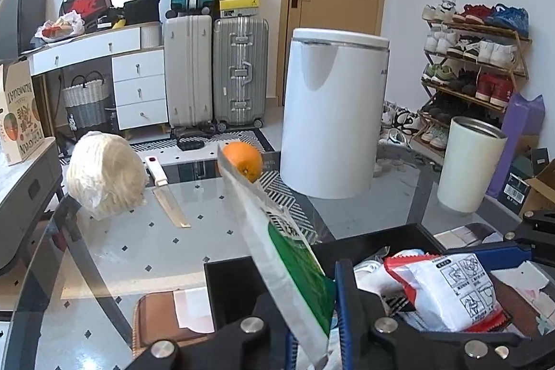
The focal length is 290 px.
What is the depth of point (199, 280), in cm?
25.5
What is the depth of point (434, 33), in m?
1.528
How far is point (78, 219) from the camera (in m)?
0.298
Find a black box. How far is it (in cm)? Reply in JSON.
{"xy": [235, 285], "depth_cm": 18.2}
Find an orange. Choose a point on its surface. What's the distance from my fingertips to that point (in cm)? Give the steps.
Where the fingertips would meet: at (320, 268), depth ≈ 13.1 cm
Orange: at (244, 156), depth ≈ 38.3 cm
Ahead = object depth - fingertip depth = 38.3 - 13.1 = 25.2 cm
Right of the fingertips ≈ -10.3 cm
Down from the fingertips ≈ -8.3 cm
Distance = √(ahead² + right² + down²) = √(25.2² + (-10.3)² + (-8.3)²) = 28.5 cm
